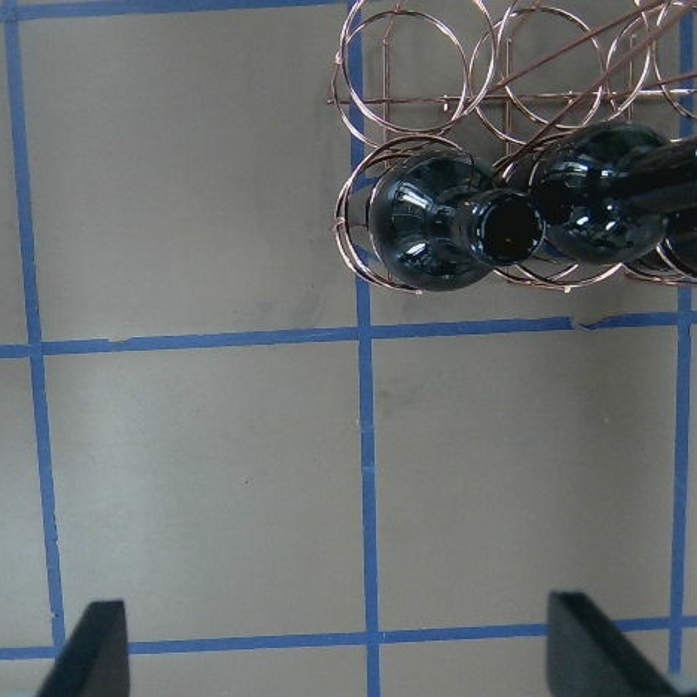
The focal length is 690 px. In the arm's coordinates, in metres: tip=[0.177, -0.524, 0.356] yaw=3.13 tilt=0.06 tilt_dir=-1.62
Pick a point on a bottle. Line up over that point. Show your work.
Bottle: pixel (445, 223)
Where the gripper would land: (298, 407)
Offset right in the image ≈ 0.066 m
Offset up in the image ≈ 0.109 m
Image right, in the arm's axes = (cos(yaw), sin(yaw)) = (cos(3.13), sin(3.13)) = (-1.000, 0.012)
Image up, in the arm's axes = (-sin(yaw), cos(yaw)) = (-0.012, -1.000)
Move = offset right · image right + offset up · image up = 0.066 · (-1.000, 0.012) + 0.109 · (-0.012, -1.000) = (-0.067, -0.108) m
Goal = tip + move = (0.177, -0.524) + (-0.067, -0.108) = (0.110, -0.632) m
Length of the move = √((-0.067)² + (-0.108)²) = 0.127 m
Lined up before moving (within 0.02 m)? 0.127 ≥ 0.02, so no
